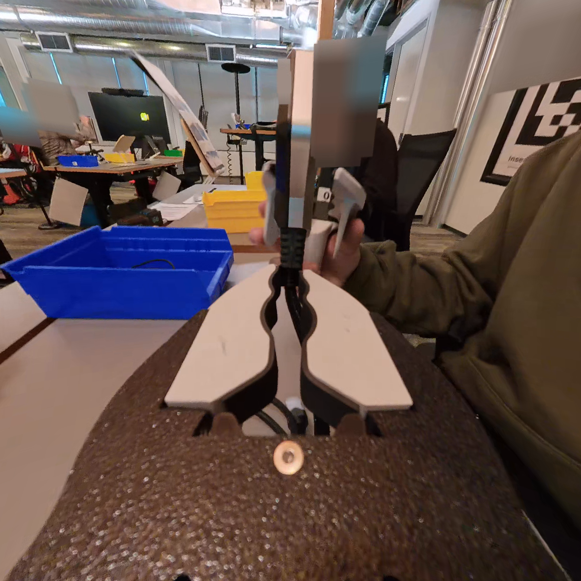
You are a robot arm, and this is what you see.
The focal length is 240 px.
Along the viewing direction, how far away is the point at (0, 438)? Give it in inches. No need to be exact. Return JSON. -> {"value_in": 10}
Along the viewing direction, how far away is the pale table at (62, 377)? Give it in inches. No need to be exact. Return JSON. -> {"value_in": 12}
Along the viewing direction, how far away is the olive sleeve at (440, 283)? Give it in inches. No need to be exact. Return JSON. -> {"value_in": 15}
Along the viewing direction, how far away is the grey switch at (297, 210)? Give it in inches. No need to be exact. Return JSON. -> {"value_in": 4}
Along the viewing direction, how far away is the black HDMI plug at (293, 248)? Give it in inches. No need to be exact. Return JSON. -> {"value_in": 5}
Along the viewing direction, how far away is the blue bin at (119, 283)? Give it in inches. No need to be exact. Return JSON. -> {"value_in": 15}
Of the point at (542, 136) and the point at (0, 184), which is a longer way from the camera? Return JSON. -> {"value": "point at (0, 184)"}
